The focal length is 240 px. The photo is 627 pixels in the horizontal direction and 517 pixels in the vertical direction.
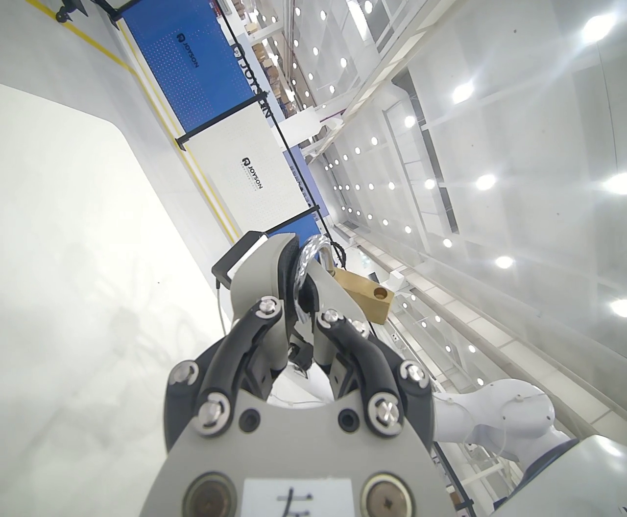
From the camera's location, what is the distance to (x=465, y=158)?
5.765 m

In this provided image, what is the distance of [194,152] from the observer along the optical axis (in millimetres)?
2566

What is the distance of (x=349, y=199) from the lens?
31.560 feet

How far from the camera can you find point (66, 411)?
191mm

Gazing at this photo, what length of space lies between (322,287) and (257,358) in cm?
4.4

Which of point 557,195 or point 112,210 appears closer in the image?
point 112,210

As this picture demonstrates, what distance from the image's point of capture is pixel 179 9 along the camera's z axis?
2052 millimetres

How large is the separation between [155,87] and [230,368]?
3245 mm

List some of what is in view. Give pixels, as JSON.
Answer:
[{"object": "lock", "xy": [365, 294]}, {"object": "shackle", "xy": [312, 249]}]

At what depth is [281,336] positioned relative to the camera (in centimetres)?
9.6

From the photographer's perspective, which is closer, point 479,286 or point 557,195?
point 557,195

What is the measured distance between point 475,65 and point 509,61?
70.3cm

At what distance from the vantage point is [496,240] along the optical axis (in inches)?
234.07

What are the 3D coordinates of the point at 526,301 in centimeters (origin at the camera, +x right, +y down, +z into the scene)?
(589.4, 113.7, 589.6)

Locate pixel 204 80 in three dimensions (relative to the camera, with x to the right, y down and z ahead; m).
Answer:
(-1.016, -1.819, 2.299)

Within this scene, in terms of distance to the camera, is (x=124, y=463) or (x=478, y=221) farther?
(x=478, y=221)

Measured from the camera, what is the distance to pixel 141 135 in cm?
188.1

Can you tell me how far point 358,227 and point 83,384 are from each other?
991.3 centimetres
